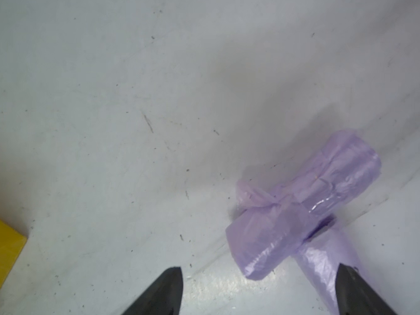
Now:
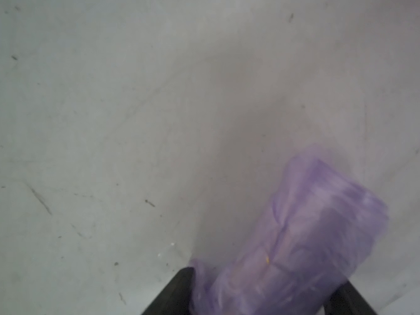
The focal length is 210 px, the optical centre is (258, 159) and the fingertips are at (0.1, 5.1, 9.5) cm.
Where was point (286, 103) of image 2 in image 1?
[306, 80]
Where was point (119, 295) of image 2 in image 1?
[185, 192]
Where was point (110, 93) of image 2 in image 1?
[203, 63]
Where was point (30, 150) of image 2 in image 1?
[149, 91]
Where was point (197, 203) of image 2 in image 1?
[246, 135]
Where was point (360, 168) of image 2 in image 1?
[347, 124]
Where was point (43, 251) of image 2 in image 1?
[142, 156]
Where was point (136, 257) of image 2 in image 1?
[201, 167]
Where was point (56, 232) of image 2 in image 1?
[153, 145]
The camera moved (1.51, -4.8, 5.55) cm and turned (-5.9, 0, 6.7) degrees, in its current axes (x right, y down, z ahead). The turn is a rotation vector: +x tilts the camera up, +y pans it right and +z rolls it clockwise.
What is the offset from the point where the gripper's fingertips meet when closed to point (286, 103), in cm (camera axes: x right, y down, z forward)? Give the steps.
Match in image 1: (306, 80)
Lens distortion: small, but non-square pixels can throw off triangulation
Depth ≈ 8.5 cm
Right of the camera ≈ 1.1 cm
Down from the camera ≈ -2.1 cm
Offset = (right, down, depth) − fingertips = (1.1, -2.1, 8.5) − (0.1, 5.1, 9.5) = (1.0, -7.2, -1.0) cm
Would closing now pinch that exact spot? no
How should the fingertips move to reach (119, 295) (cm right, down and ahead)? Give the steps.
Match in image 1: (185, 192)
Lens distortion: small
Corrected for the turn = (185, 192) rotated by (5.9, 0, -6.7) degrees = (189, 178)
Shift in y = 178 − 295 = -117 px
Pixels from centre = 178 − 159 = 19 px
Depth = (focal length × move down − pixels from centre × move ahead) / shift = (210 × (-4.8) − 19 × 5.55) / (-117) = (-1008 − 105.45) / (-117) = -1113.45 / (-117) = 9.5 cm
Right of the camera ≈ -6.4 cm
Down from the camera ≈ 5.8 cm
Offset = (right, down, depth) − fingertips = (-6.4, 5.8, 9.5) − (0.1, 5.1, 9.5) = (-6.5, 0.7, 0.0) cm
Would closing now pinch that exact spot? no
